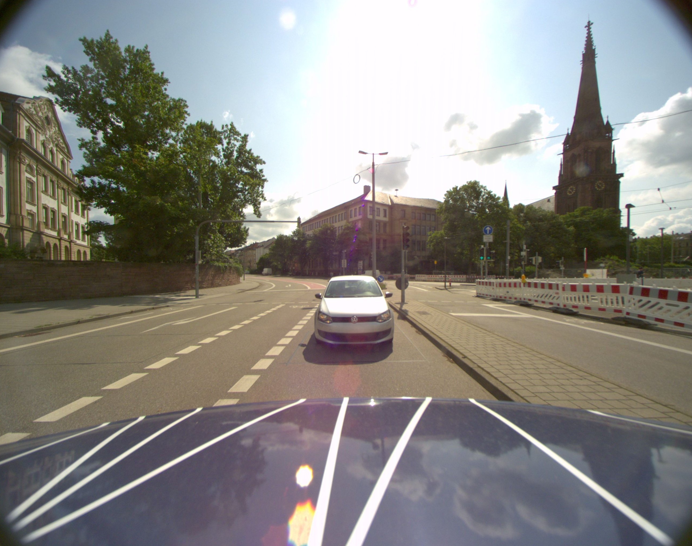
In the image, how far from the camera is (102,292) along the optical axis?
50.5 ft

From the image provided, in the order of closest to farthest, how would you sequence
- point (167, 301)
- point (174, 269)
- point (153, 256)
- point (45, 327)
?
1. point (45, 327)
2. point (167, 301)
3. point (153, 256)
4. point (174, 269)

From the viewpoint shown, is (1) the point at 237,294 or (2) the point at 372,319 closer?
(2) the point at 372,319

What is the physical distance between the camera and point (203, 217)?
20.1 m

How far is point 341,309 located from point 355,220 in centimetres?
6216

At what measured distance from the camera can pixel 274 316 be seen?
9.36m

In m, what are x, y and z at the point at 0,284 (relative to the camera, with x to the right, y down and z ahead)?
(-16.93, 0.56, 12.01)

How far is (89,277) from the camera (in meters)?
14.8

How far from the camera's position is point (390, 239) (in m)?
66.5

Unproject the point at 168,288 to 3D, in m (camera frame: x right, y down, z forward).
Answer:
(-14.08, 1.27, 19.35)

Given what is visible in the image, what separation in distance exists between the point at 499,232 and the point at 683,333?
47898mm

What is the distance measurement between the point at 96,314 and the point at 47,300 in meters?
6.65

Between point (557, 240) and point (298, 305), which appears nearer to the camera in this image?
point (298, 305)

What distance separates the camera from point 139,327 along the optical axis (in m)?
8.22

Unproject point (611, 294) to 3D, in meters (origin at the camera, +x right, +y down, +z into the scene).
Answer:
(8.25, 0.68, 7.57)

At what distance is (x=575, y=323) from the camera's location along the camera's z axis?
7826 millimetres

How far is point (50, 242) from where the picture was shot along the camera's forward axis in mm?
31678

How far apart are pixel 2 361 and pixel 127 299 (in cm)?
1217

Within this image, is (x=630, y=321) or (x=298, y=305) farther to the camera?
(x=298, y=305)

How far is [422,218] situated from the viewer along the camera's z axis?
256ft

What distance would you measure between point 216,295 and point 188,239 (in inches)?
202

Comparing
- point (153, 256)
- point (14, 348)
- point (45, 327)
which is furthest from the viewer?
point (153, 256)

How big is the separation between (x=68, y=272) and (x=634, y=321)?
25119mm
